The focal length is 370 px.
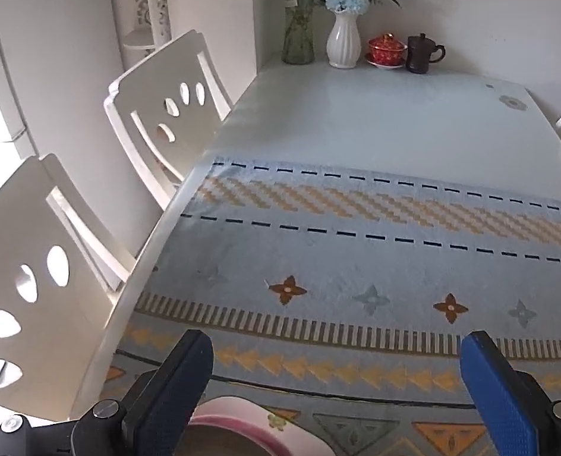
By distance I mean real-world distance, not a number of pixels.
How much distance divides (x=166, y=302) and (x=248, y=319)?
0.107 m

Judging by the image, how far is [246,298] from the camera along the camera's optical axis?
430 millimetres

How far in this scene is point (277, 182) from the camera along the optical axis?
57.7 cm

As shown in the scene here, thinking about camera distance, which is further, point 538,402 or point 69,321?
point 69,321

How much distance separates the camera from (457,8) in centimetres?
78.7

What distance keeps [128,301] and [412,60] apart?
90.2 centimetres

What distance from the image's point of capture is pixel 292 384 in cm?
35.1

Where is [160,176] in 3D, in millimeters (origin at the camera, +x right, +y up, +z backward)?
(-220, 92, -634)

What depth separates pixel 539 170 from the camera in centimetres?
58.4

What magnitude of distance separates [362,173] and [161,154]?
14.51 inches

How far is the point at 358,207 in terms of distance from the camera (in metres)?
0.527

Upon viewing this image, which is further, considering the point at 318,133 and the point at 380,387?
the point at 318,133

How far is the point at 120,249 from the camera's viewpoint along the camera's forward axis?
1.773 ft

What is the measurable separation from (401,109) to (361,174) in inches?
10.71

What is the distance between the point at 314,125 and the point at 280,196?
0.222 m

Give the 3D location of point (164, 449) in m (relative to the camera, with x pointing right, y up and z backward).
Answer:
(-0.033, -0.057, -0.080)

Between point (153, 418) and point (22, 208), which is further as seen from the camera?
point (22, 208)

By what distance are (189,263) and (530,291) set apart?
1.506 feet

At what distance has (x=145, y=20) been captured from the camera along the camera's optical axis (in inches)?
39.20

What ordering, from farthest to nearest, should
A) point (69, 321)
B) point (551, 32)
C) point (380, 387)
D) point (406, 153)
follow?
point (551, 32)
point (406, 153)
point (69, 321)
point (380, 387)

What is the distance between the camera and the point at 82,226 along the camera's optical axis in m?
0.484

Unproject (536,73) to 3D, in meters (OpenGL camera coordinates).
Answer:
(0.759, 0.486, -0.836)

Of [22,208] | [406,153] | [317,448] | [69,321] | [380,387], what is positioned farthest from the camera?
[406,153]
